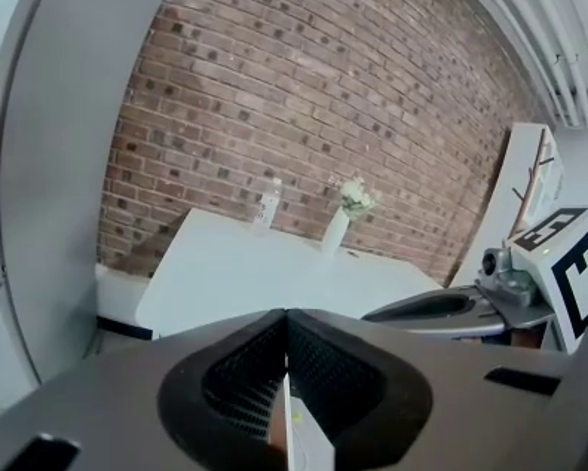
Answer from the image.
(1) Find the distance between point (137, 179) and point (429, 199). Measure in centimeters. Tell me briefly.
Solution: Looks like 144.5 cm.
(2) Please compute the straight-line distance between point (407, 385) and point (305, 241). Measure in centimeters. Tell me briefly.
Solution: The distance is about 92.3 cm.
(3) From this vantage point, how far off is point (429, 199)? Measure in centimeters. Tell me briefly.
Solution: The camera is 117.8 cm from point (429, 199).
